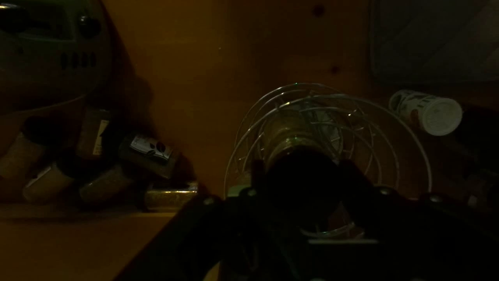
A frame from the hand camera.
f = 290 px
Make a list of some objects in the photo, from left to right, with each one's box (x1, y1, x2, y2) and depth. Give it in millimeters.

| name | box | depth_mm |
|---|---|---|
| grey quilted pot holder | [370, 0, 499, 84] | 365 |
| white plastic container | [389, 90, 462, 136] | 309 |

